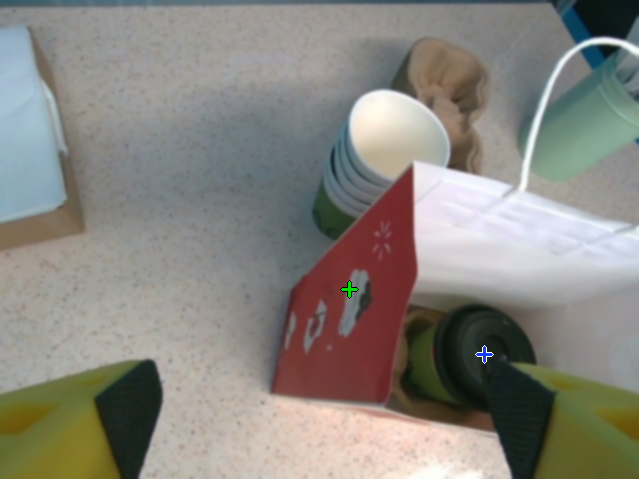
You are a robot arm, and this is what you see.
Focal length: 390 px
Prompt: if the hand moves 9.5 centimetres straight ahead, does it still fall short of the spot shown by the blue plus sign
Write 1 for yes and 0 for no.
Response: 1

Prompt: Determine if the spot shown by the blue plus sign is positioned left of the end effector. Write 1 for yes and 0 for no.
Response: 0

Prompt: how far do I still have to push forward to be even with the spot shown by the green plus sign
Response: Roughly 12.2 centimetres

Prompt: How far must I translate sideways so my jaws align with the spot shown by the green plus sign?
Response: 1.4 centimetres to the right

